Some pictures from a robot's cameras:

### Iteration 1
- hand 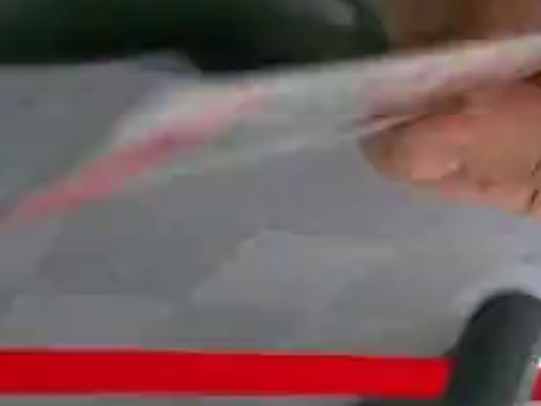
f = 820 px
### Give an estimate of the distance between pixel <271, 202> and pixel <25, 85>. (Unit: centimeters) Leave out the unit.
72

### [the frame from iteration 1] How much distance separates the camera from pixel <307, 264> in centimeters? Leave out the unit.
252


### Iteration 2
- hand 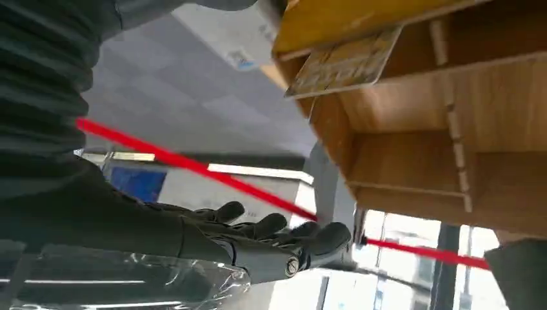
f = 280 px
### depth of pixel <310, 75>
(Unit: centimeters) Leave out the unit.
15


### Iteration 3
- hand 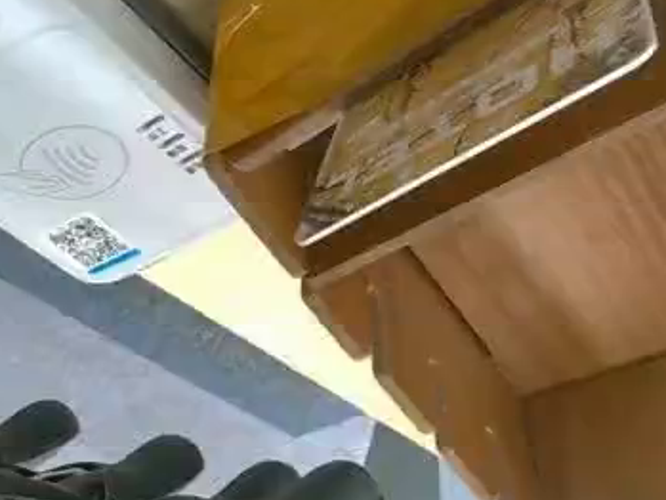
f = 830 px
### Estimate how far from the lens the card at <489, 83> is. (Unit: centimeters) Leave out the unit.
12

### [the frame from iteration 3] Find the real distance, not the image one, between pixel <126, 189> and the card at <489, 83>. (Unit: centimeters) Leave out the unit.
13


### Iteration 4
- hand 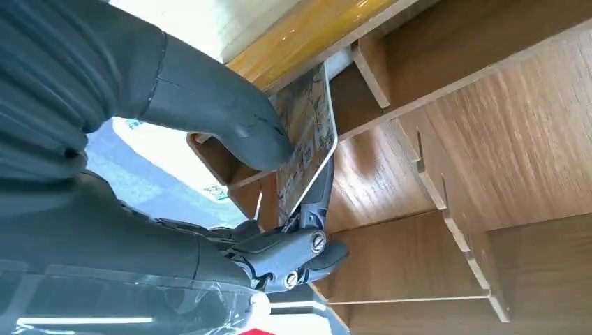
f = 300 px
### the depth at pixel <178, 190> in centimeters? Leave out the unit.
200

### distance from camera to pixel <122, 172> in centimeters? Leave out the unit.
188

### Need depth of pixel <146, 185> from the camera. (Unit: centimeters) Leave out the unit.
198

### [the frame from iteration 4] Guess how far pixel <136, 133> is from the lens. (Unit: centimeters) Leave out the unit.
22

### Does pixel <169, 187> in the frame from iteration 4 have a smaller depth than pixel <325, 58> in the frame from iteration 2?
No.

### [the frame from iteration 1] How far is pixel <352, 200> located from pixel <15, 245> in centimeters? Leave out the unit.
89

